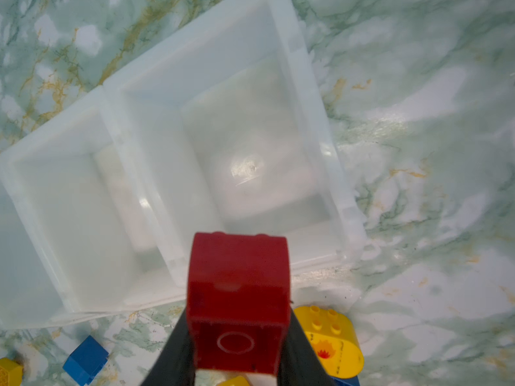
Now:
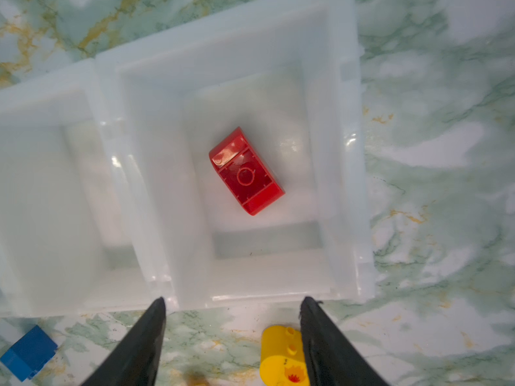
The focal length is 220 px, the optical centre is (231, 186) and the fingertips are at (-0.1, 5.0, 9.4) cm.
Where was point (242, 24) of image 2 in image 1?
[205, 30]
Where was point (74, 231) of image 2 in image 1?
[108, 239]
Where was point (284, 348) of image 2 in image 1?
[309, 324]
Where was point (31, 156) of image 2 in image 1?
[69, 180]
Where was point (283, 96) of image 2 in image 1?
[266, 86]
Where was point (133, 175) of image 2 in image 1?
[144, 175]
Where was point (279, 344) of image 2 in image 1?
[304, 322]
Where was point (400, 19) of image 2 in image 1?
out of view
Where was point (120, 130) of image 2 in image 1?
[128, 137]
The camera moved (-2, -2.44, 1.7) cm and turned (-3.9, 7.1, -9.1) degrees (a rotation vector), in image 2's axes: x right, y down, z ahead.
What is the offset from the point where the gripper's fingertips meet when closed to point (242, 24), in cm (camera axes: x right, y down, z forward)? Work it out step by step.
In image 1: (205, 30)
Lens distortion: small
Corrected for the turn = (205, 30) rotated by (3.9, -7.1, 9.1) degrees = (203, -1)
Shift in x = 203 - 242 = -39 px
Pixels from centre = 203 - 231 = -28 px
Depth = (focal length * move right - pixels from centre * move ahead) / shift = (220 * (-2) - (-28) * 1.7) / (-39) = (-440 - (-47.6)) / (-39) = -392.4 / (-39) = 10.1 cm
Right of the camera ~ 0.5 cm
Down from the camera ~ -7.0 cm
Offset = (right, down, depth) - fingertips = (0.5, -7.0, 10.1) - (-0.1, 5.0, 9.4) = (0.6, -12.0, 0.7) cm
Between the fingers? no
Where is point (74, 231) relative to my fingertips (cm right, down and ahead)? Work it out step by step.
In image 1: (108, 239)
Lens distortion: small
Corrected for the turn = (108, 239) rotated by (3.9, -7.1, 9.1) degrees = (65, 204)
Shift in y = 204 - 231 = -27 px
Pixels from centre = 204 - 186 = 18 px
Depth = (focal length * move down - pixels from centre * move ahead) / shift = (220 * (-2.44) - 18 * 1.7) / (-27) = (-536.8 - 30.6) / (-27) = -567.4 / (-27) = 21.0 cm
Right of the camera ~ -15.2 cm
Down from the camera ~ 4.1 cm
Offset = (right, down, depth) - fingertips = (-15.2, 4.1, 21.0) - (-0.1, 5.0, 9.4) = (-15.1, -0.9, 11.6) cm
Between the fingers? no
